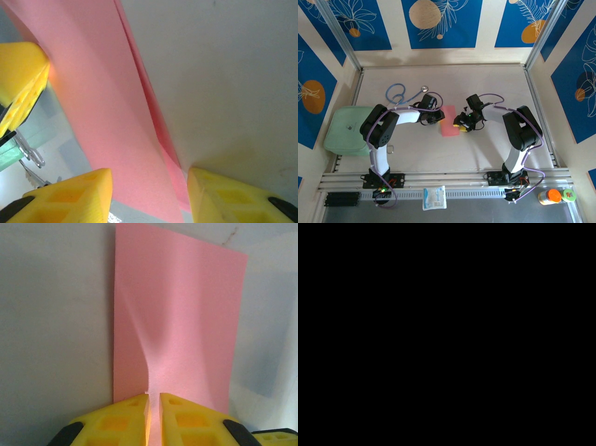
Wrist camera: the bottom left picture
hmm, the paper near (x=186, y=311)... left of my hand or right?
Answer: right
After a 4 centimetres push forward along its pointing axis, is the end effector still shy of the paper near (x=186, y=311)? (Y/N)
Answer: N
